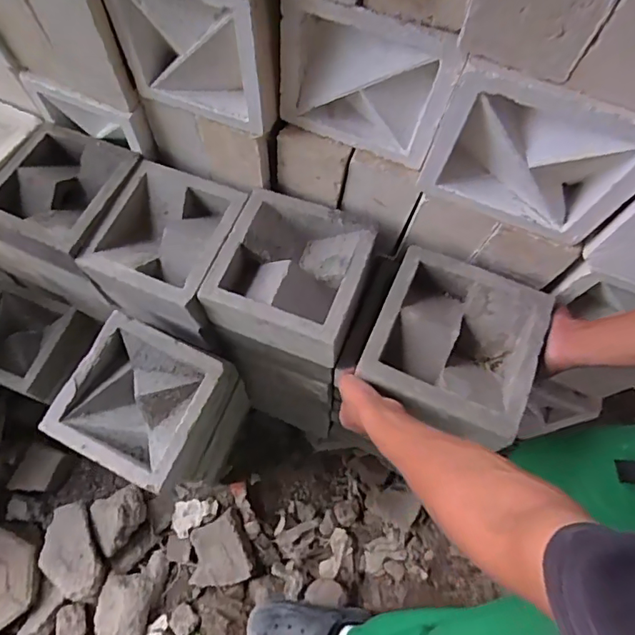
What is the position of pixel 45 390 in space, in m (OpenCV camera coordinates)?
(-0.582, 0.153, 1.054)

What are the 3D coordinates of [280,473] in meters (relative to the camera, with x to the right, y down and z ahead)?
(-0.098, 0.388, 1.315)

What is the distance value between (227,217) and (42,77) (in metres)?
0.351

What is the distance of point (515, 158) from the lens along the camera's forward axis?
0.539 m

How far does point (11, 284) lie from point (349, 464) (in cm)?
90.0

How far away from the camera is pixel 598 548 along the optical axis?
0.873 feet

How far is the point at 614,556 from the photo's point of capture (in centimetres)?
26.0

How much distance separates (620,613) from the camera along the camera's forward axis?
23.8 cm

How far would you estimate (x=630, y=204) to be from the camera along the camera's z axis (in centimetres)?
52.3

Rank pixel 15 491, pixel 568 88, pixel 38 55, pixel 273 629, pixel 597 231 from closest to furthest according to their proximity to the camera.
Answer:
pixel 568 88
pixel 597 231
pixel 38 55
pixel 273 629
pixel 15 491

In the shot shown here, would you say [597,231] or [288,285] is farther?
[288,285]

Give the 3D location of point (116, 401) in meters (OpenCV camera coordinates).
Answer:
(-0.312, 0.126, 0.770)

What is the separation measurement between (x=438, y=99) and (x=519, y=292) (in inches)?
11.10

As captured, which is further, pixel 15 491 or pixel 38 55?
pixel 15 491

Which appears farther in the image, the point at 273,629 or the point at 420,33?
the point at 273,629

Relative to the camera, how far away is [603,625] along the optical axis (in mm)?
236

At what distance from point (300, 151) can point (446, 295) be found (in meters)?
0.294

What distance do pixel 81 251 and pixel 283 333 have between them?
1.066 ft

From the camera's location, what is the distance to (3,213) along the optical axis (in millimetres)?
719

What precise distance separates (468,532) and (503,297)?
1.231 ft

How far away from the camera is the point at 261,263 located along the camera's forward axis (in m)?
0.737

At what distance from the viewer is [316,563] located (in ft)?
4.092

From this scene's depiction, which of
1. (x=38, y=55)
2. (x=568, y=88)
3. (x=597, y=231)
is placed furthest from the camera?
(x=38, y=55)
